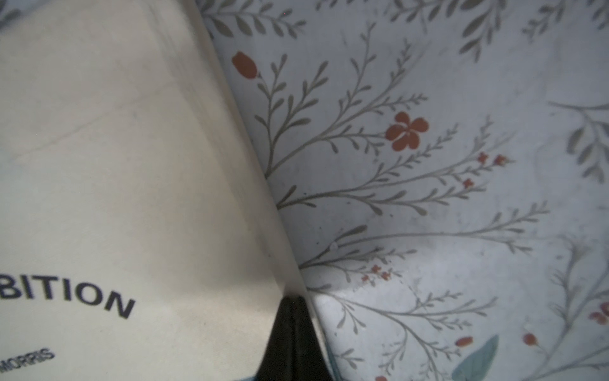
What's the depth of point <321, 192> in this frame? Round it. ~9 centimetres.
What is the distance between the camera and point <493, 176>? Round it. ~9 centimetres.
If you stretched a string from point <121, 304> straight to point <202, 337>, how long would it be? Round it. ~4 centimetres.
Assess if point <63, 364> is at a larger distance from the camera than point <428, 202>. Yes.
From this vantage point, how far off is point <121, 304>? Round it. ~10 centimetres.
